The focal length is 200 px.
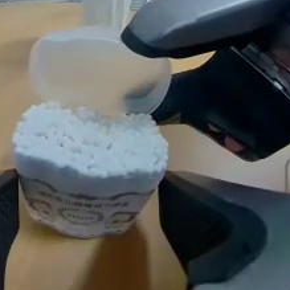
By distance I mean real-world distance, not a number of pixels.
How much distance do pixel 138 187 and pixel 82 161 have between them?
1.05 inches

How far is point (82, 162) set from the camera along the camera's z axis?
0.079 m

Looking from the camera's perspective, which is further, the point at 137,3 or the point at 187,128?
the point at 137,3

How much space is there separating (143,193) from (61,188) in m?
0.036

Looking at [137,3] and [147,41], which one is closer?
[147,41]

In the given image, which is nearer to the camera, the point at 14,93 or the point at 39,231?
the point at 39,231

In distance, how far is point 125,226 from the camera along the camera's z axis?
0.411ft

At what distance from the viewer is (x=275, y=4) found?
8.8 cm

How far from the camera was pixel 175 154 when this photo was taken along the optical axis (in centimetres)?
19.7

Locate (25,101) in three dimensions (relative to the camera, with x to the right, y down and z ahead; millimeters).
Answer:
(-128, -41, 189)

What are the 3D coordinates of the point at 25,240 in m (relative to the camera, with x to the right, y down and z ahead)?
(-0.069, 0.065, 0.115)

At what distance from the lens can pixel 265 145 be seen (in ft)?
0.463

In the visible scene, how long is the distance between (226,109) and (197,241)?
0.091m

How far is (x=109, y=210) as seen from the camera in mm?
99

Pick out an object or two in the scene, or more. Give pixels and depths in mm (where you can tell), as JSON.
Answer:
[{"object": "translucent lid", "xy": [88, 72]}, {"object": "cotton swab container", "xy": [88, 191], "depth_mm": 83}]

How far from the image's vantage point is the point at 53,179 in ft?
0.262

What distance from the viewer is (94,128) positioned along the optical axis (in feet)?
0.302

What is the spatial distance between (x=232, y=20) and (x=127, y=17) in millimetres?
209
